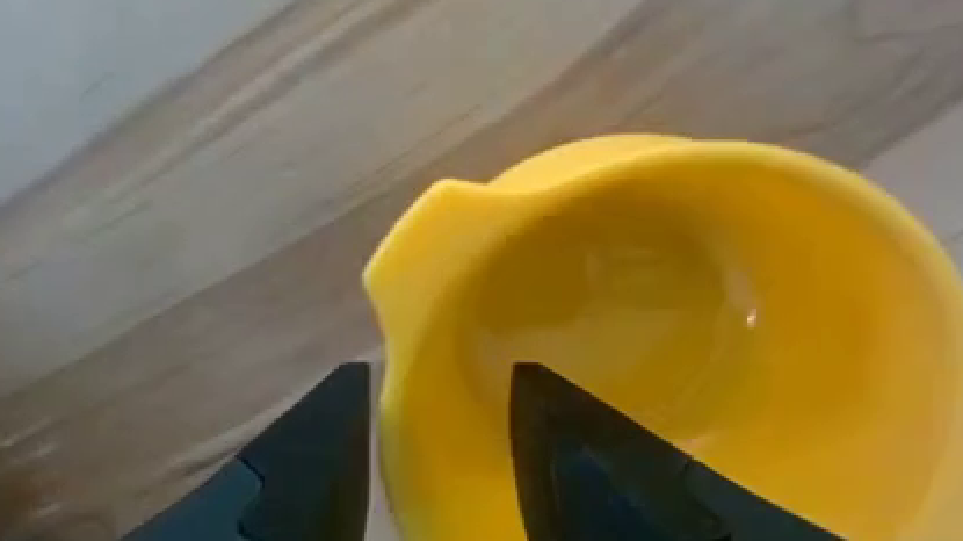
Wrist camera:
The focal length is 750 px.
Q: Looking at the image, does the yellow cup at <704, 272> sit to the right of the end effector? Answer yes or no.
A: Yes.
